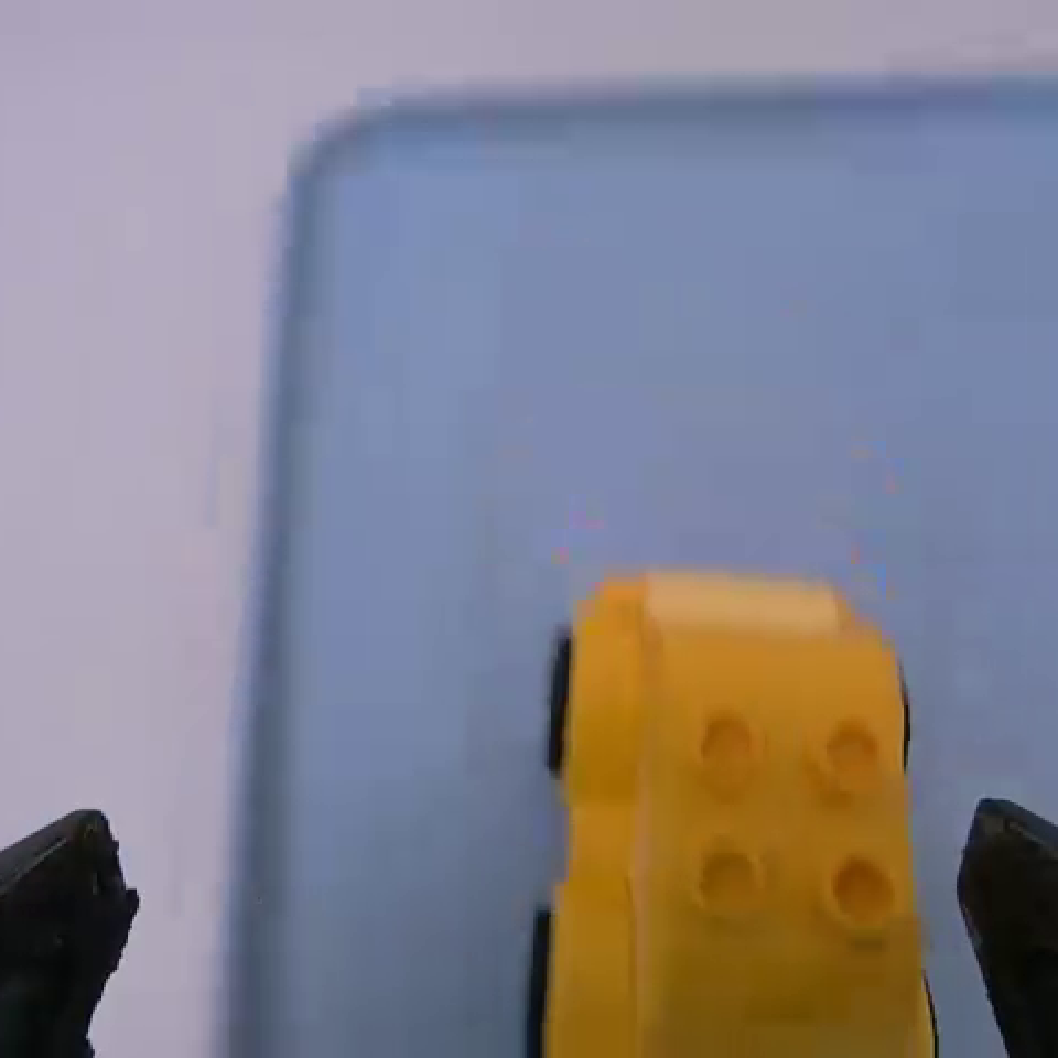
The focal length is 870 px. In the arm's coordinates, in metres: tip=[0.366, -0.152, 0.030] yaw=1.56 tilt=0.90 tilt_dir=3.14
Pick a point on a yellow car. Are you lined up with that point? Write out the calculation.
Yellow car: pixel (779, 849)
Where the gripper would land if it went straight down: (545, 884)
Error right in the image ~ 0.027 m
Error up in the image ~ 0.001 m
Image right, in the arm's axes = (cos(yaw), sin(yaw)) = (cos(1.56), sin(1.56)) = (0.011, 1.000)
Image up, in the arm's axes = (-sin(yaw), cos(yaw)) = (-1.000, 0.011)
Move = error right * image right + error up * image up = 0.027 * (0.011, 1.000) + 0.001 * (-1.000, 0.011) = (-0.001, 0.027) m
Target = tip + move = (0.366, -0.152) + (-0.001, 0.027) = (0.365, -0.125) m
Distance to move = sqrt((-0.001)**2 + 0.027**2) = 0.027 m
Lined up (within 0.02 m)? 0.027 >= 0.02, so no
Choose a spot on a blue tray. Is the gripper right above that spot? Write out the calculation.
Blue tray: pixel (468, 307)
Where the gripper would land if it went straight down: (545, 884)
Error right in the image ~ -0.018 m
Error up in the image ~ 0.131 m
Image right, in the arm's axes = (cos(yaw), sin(yaw)) = (cos(1.56), sin(1.56)) = (0.011, 1.000)
Image up, in the arm's axes = (-sin(yaw), cos(yaw)) = (-1.000, 0.011)
Move = error right * image right + error up * image up = -0.018 * (0.011, 1.000) + 0.131 * (-1.000, 0.011) = (-0.131, -0.017) m
Target = tip + move = (0.366, -0.152) + (-0.131, -0.017) = (0.235, -0.169) m
Distance to move = sqrt((-0.131)**2 + (-0.017)**2) = 0.132 m
Lined up (within 0.02 m)? 0.132 >= 0.02, so no
